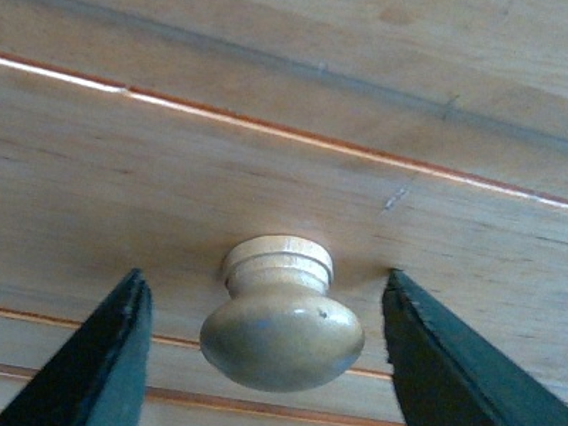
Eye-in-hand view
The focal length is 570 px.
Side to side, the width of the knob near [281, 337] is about 2 centimetres.
